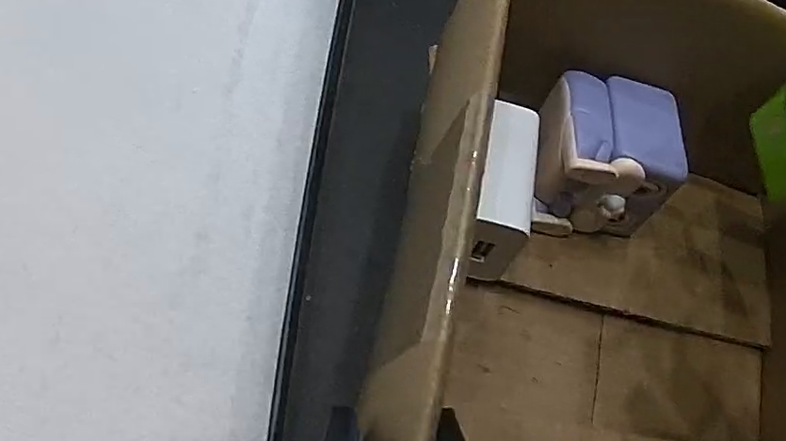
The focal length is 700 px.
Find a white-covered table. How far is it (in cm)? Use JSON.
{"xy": [26, 83], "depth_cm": 23.3}
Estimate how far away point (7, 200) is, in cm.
21.4
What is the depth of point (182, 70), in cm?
24.5
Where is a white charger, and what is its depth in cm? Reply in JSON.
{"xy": [508, 186], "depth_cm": 19.9}
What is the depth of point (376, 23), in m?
0.27
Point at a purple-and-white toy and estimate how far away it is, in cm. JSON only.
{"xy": [615, 153], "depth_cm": 20.6}
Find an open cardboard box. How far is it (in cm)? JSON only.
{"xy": [676, 346], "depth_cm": 23.4}
